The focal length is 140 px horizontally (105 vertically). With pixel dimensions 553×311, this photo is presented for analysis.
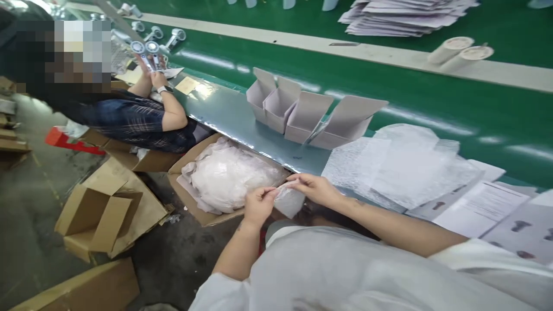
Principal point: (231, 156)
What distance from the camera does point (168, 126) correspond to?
0.63 meters

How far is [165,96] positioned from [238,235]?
78.4 cm

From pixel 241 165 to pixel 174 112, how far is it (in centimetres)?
47.8

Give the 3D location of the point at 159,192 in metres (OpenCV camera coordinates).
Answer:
(-0.954, 0.636, 1.792)

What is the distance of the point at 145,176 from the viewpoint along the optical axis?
6.006 ft

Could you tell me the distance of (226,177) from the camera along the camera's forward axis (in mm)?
705

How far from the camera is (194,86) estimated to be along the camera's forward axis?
2.366 feet

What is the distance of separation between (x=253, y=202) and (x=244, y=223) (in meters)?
0.06

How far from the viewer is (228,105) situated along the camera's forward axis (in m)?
1.53

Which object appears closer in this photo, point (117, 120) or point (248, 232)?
point (248, 232)

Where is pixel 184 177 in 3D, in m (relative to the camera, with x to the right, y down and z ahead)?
(-0.293, 0.172, 0.845)

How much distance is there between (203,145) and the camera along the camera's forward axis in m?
0.76

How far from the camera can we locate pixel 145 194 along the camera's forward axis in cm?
148.3

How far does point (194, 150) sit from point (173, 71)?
59.2cm

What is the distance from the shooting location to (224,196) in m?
0.69

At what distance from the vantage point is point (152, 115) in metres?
0.57

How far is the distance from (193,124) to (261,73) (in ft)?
1.94

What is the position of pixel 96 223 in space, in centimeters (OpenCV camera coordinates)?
(-121.6, 79.1, 121.4)

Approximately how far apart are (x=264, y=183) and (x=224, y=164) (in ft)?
0.80
